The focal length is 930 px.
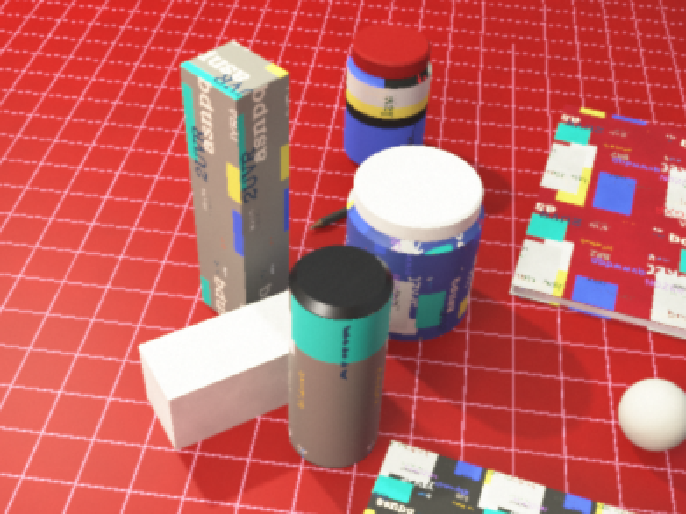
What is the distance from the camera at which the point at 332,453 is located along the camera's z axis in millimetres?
524

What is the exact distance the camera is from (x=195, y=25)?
2.963 ft

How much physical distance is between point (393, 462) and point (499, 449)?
0.111 metres

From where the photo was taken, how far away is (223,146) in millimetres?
517

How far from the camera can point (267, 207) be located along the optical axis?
55.5cm

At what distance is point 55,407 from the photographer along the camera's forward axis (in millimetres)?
564

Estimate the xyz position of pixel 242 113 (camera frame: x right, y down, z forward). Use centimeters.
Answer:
(-5.3, -7.6, 49.6)

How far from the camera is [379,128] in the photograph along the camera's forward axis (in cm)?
71.2

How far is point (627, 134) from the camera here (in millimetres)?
783

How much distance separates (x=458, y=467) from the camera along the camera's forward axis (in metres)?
0.465

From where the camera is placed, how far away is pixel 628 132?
0.785 metres

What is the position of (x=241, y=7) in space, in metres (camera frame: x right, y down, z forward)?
(-0.101, -0.247, 0.932)

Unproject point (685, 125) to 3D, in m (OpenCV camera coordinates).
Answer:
(0.301, -0.116, 0.813)
